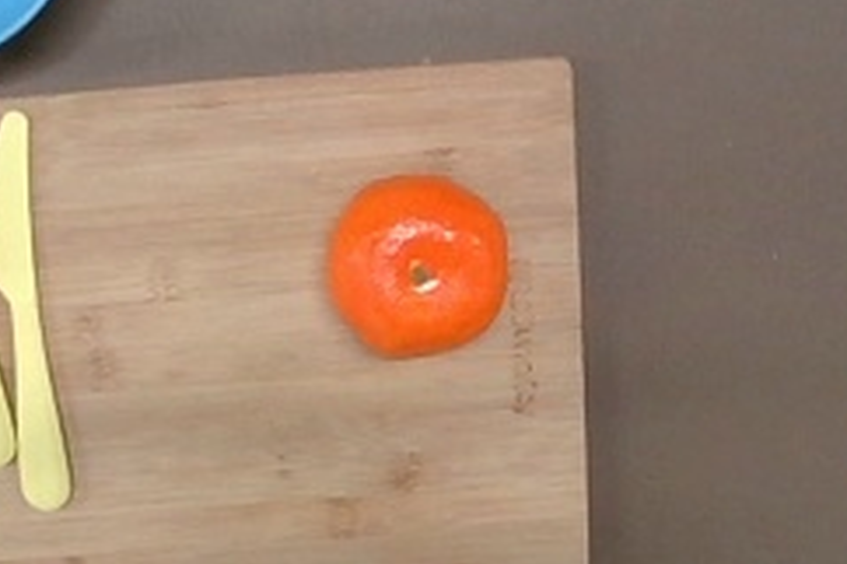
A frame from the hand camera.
* **the orange at (418, 246) real width:** 6.9 cm.
* **true distance the cutting board at (271, 467) to the orange at (418, 246):** 13.3 cm.
